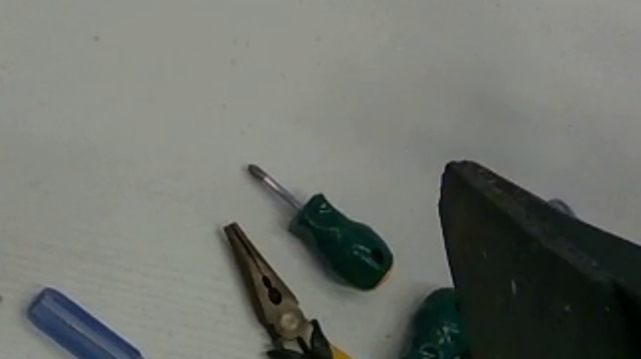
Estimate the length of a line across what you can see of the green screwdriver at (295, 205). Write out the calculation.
Physical span ≈ 9.7 cm
Opposite edges: (248, 166), (384, 279)
Span in pixels = √((384 − 248)² + (279 − 166)²) = 177 px
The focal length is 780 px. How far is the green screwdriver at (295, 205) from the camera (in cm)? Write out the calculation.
Distance from the camera = focal length × physical span ÷ span in pixels = 780 × 9.7 ÷ 177 = 42.7 cm
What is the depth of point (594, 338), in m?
0.09
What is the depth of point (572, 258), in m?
0.09
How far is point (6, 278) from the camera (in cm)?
37.7
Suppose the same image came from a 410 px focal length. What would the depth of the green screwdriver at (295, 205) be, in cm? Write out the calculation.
Distance from the camera = focal length × physical span ÷ span in pixels = 410 × 9.7 ÷ 177 = 22.5 cm
